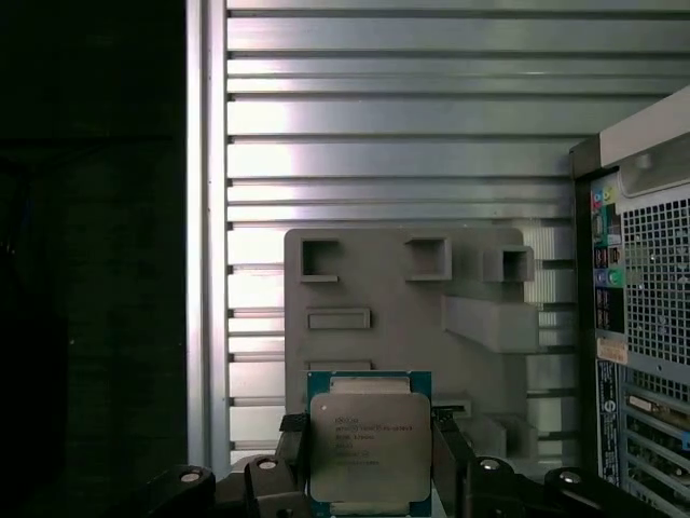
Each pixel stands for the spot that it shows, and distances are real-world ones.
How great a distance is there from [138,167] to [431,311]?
43.97 inches

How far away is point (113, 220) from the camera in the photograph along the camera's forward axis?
1219mm

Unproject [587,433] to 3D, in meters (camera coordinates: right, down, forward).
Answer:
(0.221, 0.154, 0.384)

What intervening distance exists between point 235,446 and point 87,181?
112.2 cm

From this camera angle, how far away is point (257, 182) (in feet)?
1.294

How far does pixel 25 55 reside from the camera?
1222 mm

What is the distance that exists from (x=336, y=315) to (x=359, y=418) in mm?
224

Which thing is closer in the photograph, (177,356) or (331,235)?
(331,235)

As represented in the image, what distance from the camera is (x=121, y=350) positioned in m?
1.208

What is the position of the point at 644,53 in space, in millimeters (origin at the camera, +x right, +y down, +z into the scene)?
(289, -201, 406)

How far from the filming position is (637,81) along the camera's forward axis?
405 millimetres

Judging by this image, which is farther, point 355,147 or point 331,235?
point 355,147

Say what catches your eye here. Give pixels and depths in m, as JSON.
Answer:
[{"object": "grey fixture block", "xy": [366, 282], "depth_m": 0.386}, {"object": "cpu", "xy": [370, 437], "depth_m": 0.149}]

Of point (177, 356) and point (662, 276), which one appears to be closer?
point (662, 276)

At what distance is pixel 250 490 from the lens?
100 millimetres

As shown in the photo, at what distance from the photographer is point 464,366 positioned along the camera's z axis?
38.6 cm

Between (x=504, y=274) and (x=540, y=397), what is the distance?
0.121m

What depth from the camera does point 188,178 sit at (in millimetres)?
391
